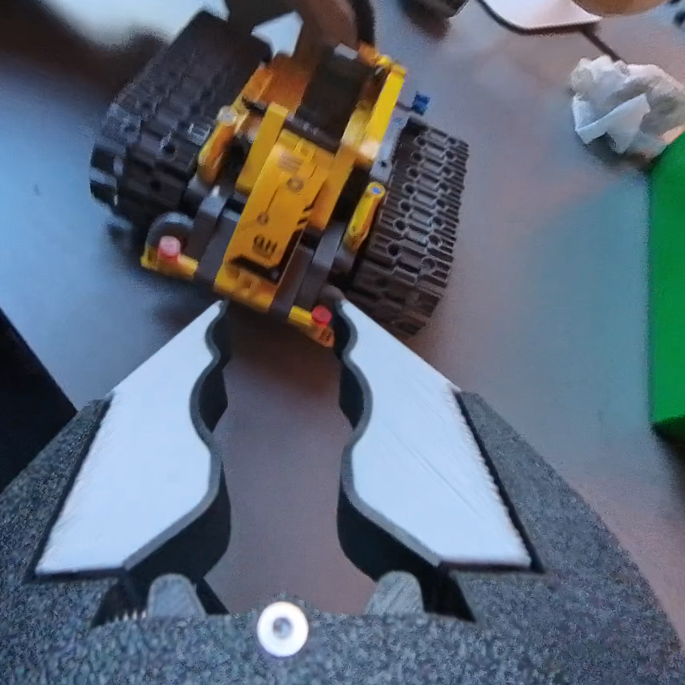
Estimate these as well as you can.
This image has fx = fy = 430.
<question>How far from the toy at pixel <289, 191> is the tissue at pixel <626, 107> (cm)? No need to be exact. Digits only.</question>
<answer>33</answer>
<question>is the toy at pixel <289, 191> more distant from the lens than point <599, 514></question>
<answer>nope</answer>
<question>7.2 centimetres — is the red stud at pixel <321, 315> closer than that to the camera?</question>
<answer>nope</answer>
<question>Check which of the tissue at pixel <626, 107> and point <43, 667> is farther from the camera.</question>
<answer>tissue at pixel <626, 107></answer>
